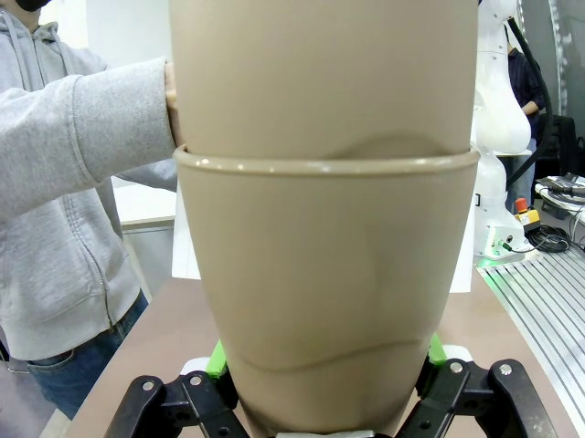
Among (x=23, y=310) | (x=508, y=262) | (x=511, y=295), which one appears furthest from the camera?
(x=508, y=262)

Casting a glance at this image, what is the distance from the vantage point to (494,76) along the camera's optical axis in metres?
0.63

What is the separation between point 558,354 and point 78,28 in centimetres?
247.1

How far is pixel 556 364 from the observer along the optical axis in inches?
16.99

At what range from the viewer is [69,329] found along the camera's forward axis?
0.45 metres

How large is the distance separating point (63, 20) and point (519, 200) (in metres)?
2.46

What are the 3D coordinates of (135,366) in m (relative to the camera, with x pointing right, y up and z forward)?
(-0.231, -0.207, 0.417)

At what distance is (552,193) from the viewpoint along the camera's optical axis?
907 mm

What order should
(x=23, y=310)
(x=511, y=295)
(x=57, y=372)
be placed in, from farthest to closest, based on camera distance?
(x=511, y=295)
(x=57, y=372)
(x=23, y=310)

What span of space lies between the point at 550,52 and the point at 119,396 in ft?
15.04

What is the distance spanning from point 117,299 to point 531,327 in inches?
32.52

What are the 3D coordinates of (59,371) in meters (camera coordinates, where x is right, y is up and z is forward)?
(-0.410, -0.258, 0.437)

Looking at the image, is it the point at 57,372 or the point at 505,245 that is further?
the point at 505,245

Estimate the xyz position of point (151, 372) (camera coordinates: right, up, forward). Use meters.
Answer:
(-0.199, -0.207, 0.404)

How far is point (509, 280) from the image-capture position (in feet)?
2.30

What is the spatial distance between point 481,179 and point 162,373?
815mm

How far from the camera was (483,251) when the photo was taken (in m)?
0.81

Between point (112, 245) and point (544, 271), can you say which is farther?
point (544, 271)

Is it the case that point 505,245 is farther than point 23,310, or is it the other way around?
point 505,245

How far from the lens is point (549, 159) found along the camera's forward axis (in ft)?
6.92

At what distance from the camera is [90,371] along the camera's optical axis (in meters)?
0.49

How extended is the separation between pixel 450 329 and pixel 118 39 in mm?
2316

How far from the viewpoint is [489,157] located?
723 millimetres
